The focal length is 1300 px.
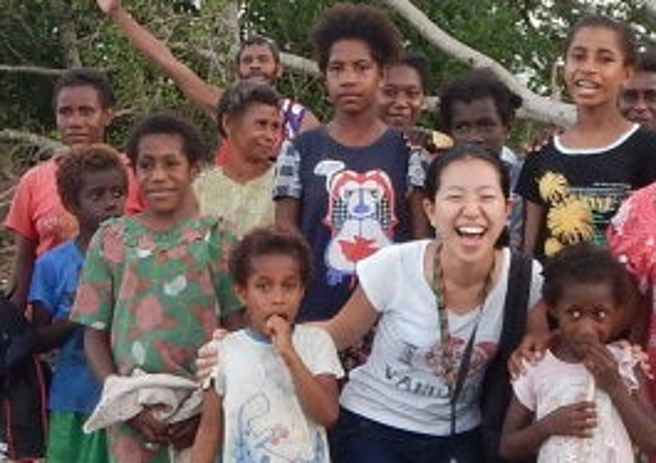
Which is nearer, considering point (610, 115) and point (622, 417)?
point (622, 417)

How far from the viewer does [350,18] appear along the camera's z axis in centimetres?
418

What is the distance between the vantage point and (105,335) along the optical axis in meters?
3.86

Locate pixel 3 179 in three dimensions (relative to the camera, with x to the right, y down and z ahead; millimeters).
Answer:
(-3477, -559, 14312)

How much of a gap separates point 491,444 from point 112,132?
9.39 metres

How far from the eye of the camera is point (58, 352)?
431 cm

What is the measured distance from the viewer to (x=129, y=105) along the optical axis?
10.5 m

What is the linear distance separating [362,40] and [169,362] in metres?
1.18

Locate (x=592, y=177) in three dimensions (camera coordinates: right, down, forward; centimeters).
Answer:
(79, -16, 381)

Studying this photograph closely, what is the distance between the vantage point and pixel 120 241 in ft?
12.7

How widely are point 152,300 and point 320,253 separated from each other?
565mm

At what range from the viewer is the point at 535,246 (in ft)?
12.8

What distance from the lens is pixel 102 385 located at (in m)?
3.89

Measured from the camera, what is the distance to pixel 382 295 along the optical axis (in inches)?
141

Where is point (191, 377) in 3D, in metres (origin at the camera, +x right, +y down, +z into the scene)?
(-0.38, 0.41, 3.71)

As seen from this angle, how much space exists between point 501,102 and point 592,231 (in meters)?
0.90

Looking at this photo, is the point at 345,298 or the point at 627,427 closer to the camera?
the point at 627,427

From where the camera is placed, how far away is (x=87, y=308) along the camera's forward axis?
3831 mm

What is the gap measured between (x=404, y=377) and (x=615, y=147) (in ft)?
3.09

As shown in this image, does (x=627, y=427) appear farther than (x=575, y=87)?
No

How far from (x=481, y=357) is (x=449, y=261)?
0.93ft
